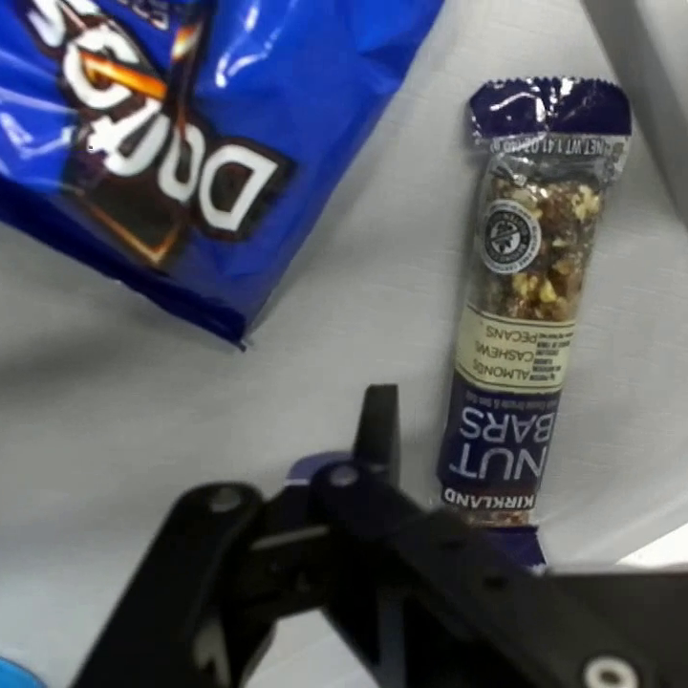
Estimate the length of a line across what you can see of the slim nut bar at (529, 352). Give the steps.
Actual size ≈ 14.2 cm
Edge pixels: (515, 526), (553, 78)
Apparent size = √((553 − 515)² + (526 − 78)²) = 450 px
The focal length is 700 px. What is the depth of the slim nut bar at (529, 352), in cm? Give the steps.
Depth = focal length × actual size / apparent size = 700 × 14.2 / 450 = 22.1 cm
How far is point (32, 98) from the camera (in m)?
0.135
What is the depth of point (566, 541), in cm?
25.6
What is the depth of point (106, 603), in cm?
25.3
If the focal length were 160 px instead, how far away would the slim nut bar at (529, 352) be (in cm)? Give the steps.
Depth = focal length × actual size / apparent size = 160 × 14.2 / 450 = 5.0 cm
